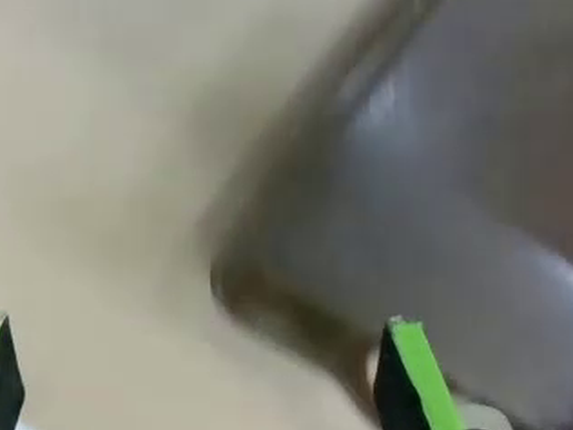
[request] Estimate the distance from the camera to pixel x=543, y=147. Answer in millimeters. Answer in a sentence.
[reply] Pixel x=543, y=147 has a depth from the camera of 296 mm.
[request] When you look at this photo, can you tell me which of the two, pixel x=20, y=390 or pixel x=165, y=244, is positioned farther away from the camera that took it? Answer in a sentence.
[reply] Of pixel x=20, y=390 and pixel x=165, y=244, the one farther from the camera is pixel x=165, y=244.
[request] Which is further into the scene, pixel x=365, y=314 or pixel x=82, y=42? Answer in a sentence.
[reply] Of pixel x=365, y=314 and pixel x=82, y=42, the one with the larger depth is pixel x=365, y=314.
[request] Pixel x=372, y=138: more than 450 mm from the lens or not?
[reply] No
[request] Tell me if pixel x=93, y=262 is nearer to the camera than 700 mm.
[reply] Yes
